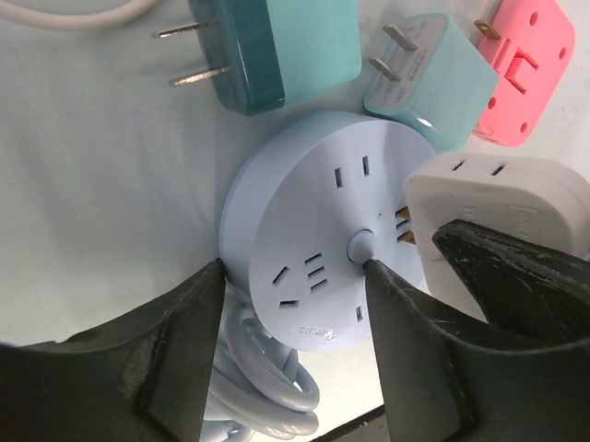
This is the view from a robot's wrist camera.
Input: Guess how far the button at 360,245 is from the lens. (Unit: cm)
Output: 14.2 centimetres
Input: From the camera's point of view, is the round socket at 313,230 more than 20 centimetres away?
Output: No
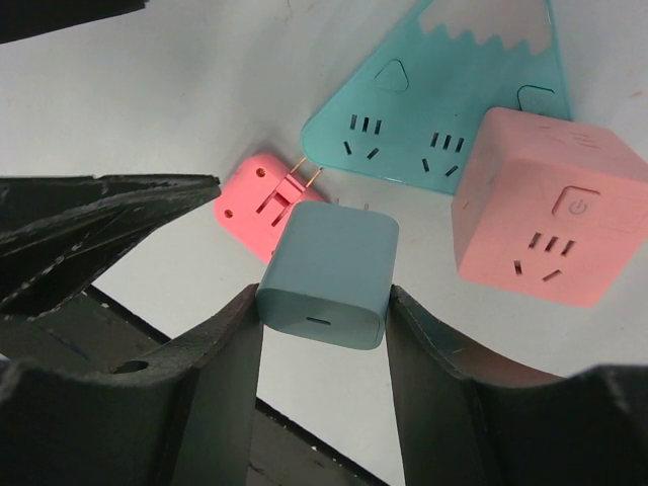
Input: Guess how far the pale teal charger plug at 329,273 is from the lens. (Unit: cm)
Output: 12.6 centimetres
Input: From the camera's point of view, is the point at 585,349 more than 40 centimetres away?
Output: No
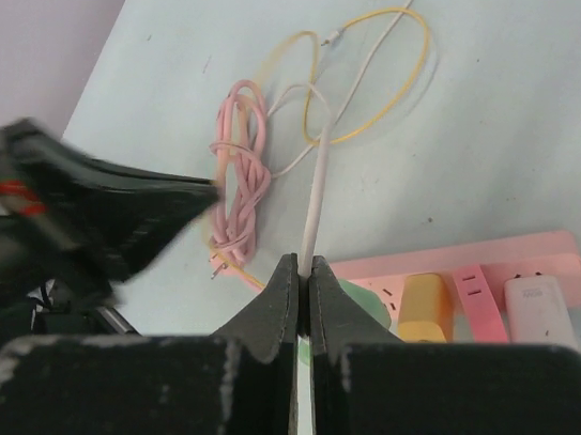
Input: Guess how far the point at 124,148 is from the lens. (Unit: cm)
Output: 56.7 centimetres
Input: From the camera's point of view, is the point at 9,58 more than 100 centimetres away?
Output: No
